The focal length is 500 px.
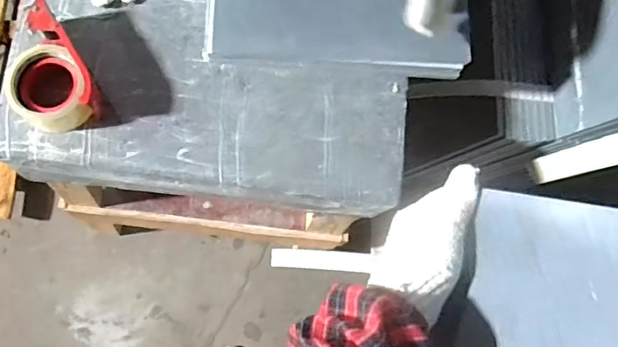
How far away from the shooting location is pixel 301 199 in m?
0.610

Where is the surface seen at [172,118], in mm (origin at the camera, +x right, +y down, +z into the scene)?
(-168, -66, 590)

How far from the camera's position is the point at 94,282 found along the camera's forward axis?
1.077 m

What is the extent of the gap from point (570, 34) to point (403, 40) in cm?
29.2

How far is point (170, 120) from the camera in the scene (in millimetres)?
589

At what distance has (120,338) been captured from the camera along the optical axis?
3.469 ft

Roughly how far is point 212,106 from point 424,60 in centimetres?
25.8

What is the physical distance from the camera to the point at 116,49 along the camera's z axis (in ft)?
1.949

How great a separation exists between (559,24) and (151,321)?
0.926m

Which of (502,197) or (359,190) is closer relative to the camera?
(502,197)

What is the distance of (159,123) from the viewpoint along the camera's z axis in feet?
1.919

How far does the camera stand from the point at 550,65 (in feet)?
2.683

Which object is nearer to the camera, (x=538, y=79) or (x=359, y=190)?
(x=359, y=190)

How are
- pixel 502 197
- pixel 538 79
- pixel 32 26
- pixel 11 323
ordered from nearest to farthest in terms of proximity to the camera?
pixel 502 197 → pixel 32 26 → pixel 538 79 → pixel 11 323

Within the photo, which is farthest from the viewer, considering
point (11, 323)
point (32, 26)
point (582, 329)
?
point (11, 323)

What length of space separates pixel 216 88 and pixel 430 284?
1.148 feet

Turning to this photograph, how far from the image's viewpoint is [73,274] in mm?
1065

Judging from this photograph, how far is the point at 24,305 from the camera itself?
101.4 centimetres

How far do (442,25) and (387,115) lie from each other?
120mm

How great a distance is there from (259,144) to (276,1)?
6.71 inches

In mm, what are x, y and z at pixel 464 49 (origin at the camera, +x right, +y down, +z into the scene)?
(175, -145, 644)

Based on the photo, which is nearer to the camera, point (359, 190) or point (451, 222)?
point (451, 222)

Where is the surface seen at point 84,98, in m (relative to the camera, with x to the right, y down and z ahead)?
(-0.250, -0.084, 0.525)
